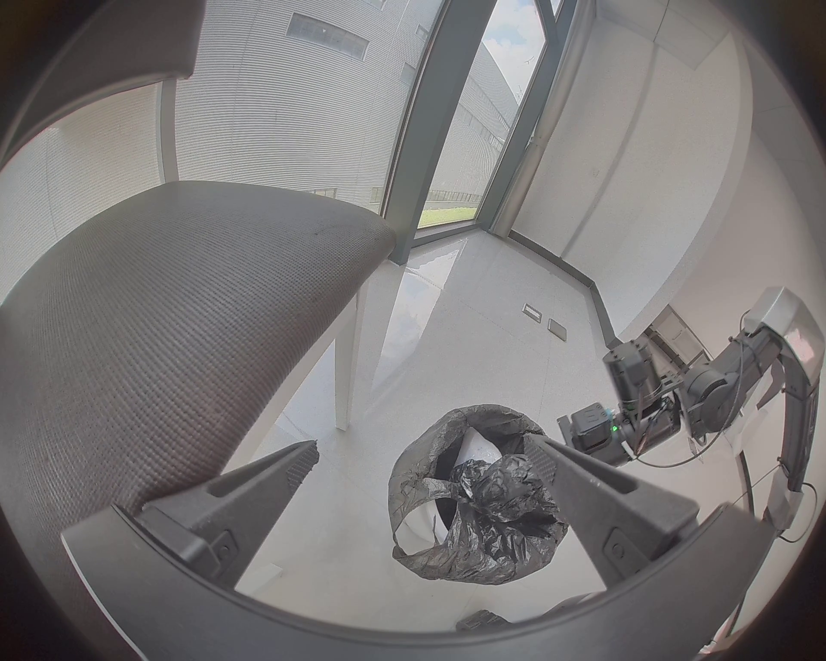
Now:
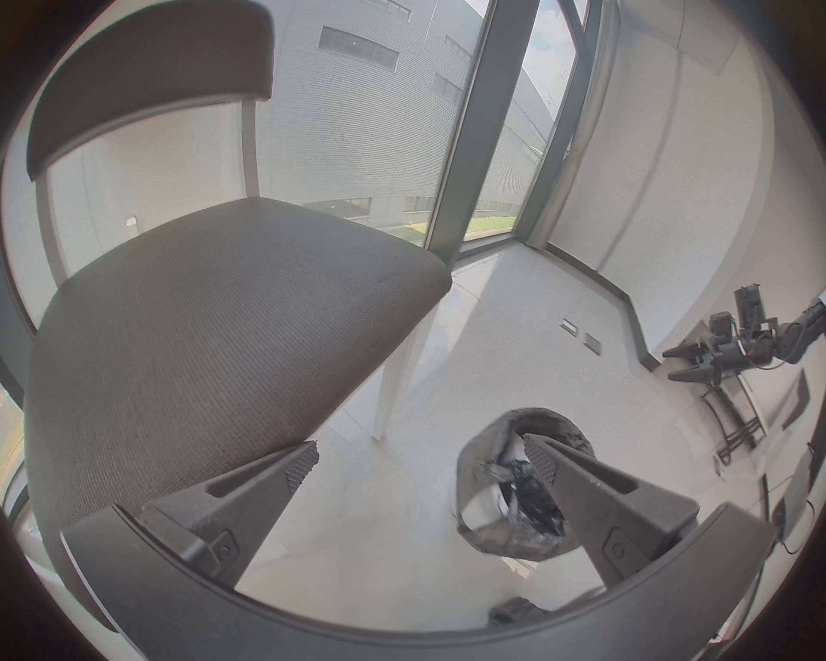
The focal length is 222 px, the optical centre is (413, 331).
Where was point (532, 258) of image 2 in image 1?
[495, 246]
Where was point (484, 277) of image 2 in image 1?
[447, 267]
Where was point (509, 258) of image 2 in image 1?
[471, 246]
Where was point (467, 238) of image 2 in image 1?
[427, 223]
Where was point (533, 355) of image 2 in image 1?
[493, 343]
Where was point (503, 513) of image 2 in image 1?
[440, 538]
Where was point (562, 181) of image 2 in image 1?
[526, 168]
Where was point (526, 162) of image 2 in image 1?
[488, 147]
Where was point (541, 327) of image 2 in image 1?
[503, 313]
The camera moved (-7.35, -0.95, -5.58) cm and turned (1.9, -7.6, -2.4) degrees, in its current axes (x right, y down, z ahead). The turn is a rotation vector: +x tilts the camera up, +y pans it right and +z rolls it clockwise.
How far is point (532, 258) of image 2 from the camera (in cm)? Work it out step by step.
In image 1: (495, 246)
Lens distortion: too large to triangulate
Estimated depth ~ 176.8 cm
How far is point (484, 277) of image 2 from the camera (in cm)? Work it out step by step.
In image 1: (447, 267)
Lens distortion: small
Corrected for the turn = (447, 267) rotated by (-1.9, 7.6, 2.4) degrees = (480, 275)
Shift in x = 480 - 484 = -4 px, too small to triangulate
Estimated depth ~ 123.4 cm
